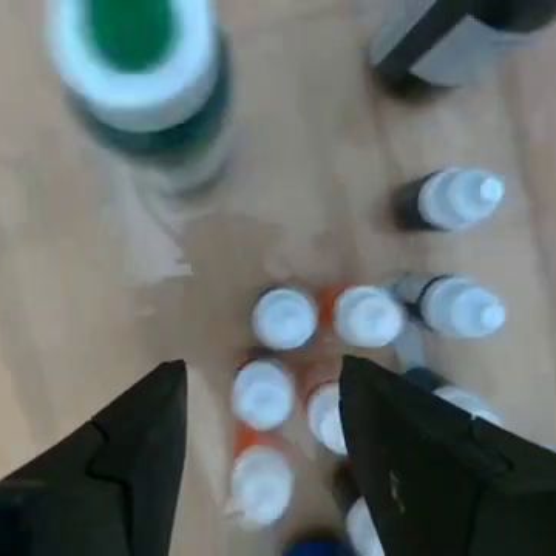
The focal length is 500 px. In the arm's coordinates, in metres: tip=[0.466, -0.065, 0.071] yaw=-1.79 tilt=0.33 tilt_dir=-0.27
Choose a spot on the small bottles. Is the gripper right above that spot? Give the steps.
Small bottles: pixel (286, 315)
Going straight down, the gripper lands at: (236, 329)
Error right in the picture ≈ 0.016 m
Error up in the picture ≈ 0.007 m
Picture right, in the arm's axes = (cos(yaw), sin(yaw)) = (cos(-1.79), sin(-1.79)) = (-0.217, -0.976)
Picture up, in the arm's axes = (-sin(yaw), cos(yaw)) = (0.976, -0.217)
Move = error right × picture right + error up × picture up = 0.016 × (-0.217, -0.976) + 0.007 × (0.976, -0.217) = (0.003, -0.017) m
New position = tip + move = (0.466, -0.065) + (0.003, -0.017) = (0.469, -0.082) m
Distance to move = √(0.003² + (-0.017)²) = 0.017 m
Lined up (within 0.02 m)? 0.017 < 0.02, so yes
